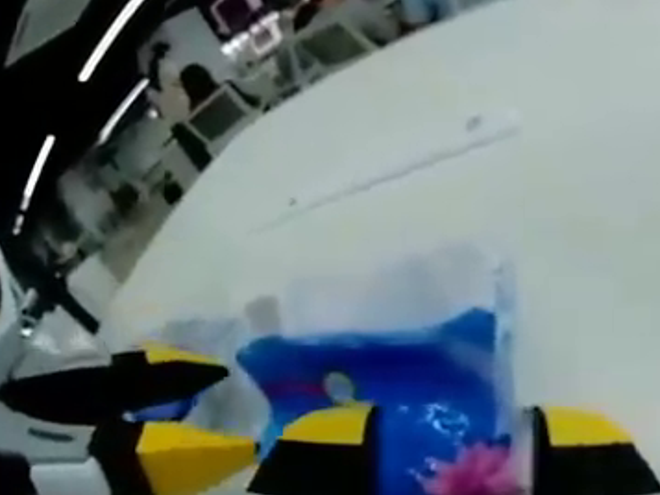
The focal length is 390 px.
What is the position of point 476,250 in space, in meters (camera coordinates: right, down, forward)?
(0.078, 0.002, 0.201)

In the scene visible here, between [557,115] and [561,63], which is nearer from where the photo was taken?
[557,115]

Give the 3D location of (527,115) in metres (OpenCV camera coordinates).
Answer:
(0.149, -0.105, 0.264)

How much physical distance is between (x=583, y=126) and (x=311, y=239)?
0.23m

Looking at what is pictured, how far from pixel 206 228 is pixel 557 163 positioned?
489 mm

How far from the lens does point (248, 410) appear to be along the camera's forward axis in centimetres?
22.9

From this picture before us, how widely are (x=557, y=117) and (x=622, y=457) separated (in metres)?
0.26

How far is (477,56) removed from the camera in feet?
1.40

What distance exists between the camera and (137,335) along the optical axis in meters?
0.46

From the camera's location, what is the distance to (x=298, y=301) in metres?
0.28

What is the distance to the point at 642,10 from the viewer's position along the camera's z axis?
0.938ft

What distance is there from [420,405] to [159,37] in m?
5.96

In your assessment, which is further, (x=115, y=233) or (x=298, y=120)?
(x=115, y=233)

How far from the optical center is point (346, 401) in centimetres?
16.9

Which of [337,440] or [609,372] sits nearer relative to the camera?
[337,440]

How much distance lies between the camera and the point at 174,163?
423.1 centimetres

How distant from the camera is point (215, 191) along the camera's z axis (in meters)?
0.70
